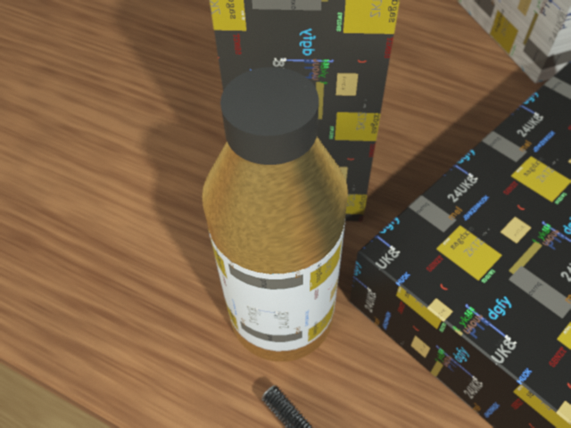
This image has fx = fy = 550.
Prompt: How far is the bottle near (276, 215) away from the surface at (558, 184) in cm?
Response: 16.2 centimetres

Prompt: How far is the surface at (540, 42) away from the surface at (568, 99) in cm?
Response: 8.6 centimetres

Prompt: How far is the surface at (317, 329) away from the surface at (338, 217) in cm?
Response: 8.1 centimetres

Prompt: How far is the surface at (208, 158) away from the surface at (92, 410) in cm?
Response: 16.3 centimetres

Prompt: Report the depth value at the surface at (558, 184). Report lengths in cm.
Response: 26.9 centimetres

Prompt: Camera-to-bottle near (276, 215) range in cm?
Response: 18.2 centimetres

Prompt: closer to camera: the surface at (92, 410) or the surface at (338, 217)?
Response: the surface at (338, 217)

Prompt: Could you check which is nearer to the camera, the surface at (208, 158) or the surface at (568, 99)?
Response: the surface at (568, 99)

